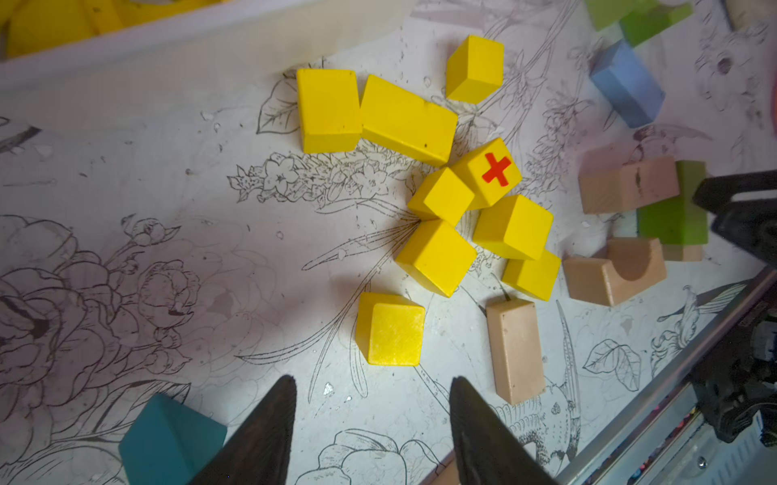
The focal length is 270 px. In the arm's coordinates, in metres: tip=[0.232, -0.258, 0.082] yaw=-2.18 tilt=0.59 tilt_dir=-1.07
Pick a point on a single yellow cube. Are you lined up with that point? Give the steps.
Single yellow cube: pixel (392, 332)
Where the gripper would land: (341, 334)
Gap right in the picture ≈ 0.021 m
Gap up in the picture ≈ 0.008 m
Picture right, in the arm's axes = (cos(yaw), sin(yaw)) = (cos(-2.18), sin(-2.18)) = (-0.572, -0.820)
Picture up, in the arm's axes = (-sin(yaw), cos(yaw)) = (0.820, -0.572)
Move = gap right * picture right + gap up * picture up = 0.021 * (-0.572, -0.820) + 0.008 * (0.820, -0.572) = (-0.005, -0.022) m
New position = tip + move = (0.232, -0.258) + (-0.005, -0.022) = (0.227, -0.280) m
Length of the move = sqrt((-0.005)^2 + (-0.022)^2) = 0.023 m
Lined up (within 0.02 m)? 0.023 >= 0.02, so no
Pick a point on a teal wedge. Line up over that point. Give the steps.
Teal wedge: pixel (167, 441)
Where the gripper would land: (341, 334)
Gap right in the picture ≈ -0.081 m
Gap up in the picture ≈ -0.034 m
Picture right, in the arm's axes = (cos(yaw), sin(yaw)) = (cos(-2.18), sin(-2.18)) = (-0.572, -0.820)
Picture up, in the arm's axes = (-sin(yaw), cos(yaw)) = (0.820, -0.572)
Move = gap right * picture right + gap up * picture up = -0.081 * (-0.572, -0.820) + (-0.034) * (0.820, -0.572) = (0.018, 0.086) m
New position = tip + move = (0.232, -0.258) + (0.018, 0.086) = (0.250, -0.172) m
Length of the move = sqrt(0.018^2 + 0.086^2) = 0.088 m
Lined up already (within 0.02 m)? 0.088 >= 0.02, so no
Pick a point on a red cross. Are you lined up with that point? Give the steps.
Red cross: pixel (495, 169)
Where the gripper would land: (341, 334)
Gap right in the picture ≈ 0.085 m
Gap up in the picture ≈ 0.093 m
Picture right, in the arm's axes = (cos(yaw), sin(yaw)) = (cos(-2.18), sin(-2.18)) = (-0.572, -0.820)
Picture up, in the arm's axes = (-sin(yaw), cos(yaw)) = (0.820, -0.572)
Move = gap right * picture right + gap up * picture up = 0.085 * (-0.572, -0.820) + 0.093 * (0.820, -0.572) = (0.028, -0.123) m
New position = tip + move = (0.232, -0.258) + (0.028, -0.123) = (0.260, -0.381) m
Length of the move = sqrt(0.028^2 + (-0.123)^2) = 0.126 m
Lined up (within 0.02 m)? 0.126 >= 0.02, so no
